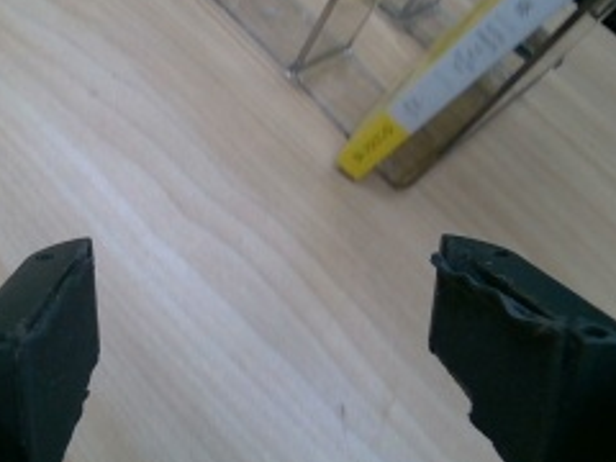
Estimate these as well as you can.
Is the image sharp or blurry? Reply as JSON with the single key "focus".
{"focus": "blurry"}
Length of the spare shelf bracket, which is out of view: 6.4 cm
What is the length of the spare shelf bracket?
6.4 cm
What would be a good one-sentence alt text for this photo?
A robot gripper's two dark fingers hover over a light wood-grain surface, with a yellow and white book standing in a rack at the top right.
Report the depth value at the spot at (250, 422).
Measured from the camera, the spot at (250, 422) is 191 millimetres away.
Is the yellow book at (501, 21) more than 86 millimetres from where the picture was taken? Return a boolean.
true
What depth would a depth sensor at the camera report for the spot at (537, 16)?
The camera depth at the spot at (537, 16) is 201 millimetres.
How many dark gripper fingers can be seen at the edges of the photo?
Two
